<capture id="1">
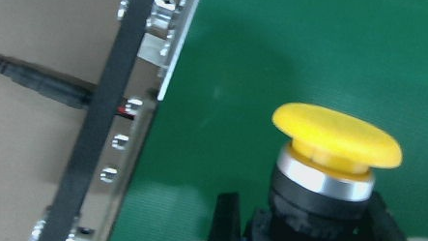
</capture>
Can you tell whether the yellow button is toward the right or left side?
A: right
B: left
A
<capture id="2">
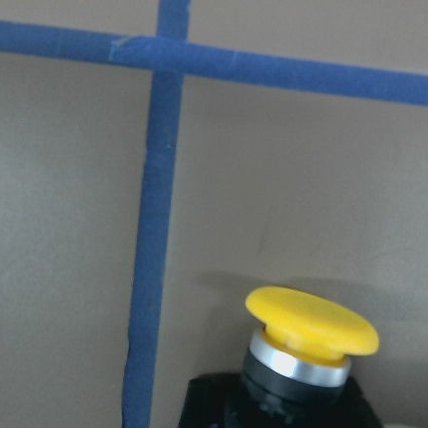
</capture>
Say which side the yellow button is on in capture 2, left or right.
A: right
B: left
A
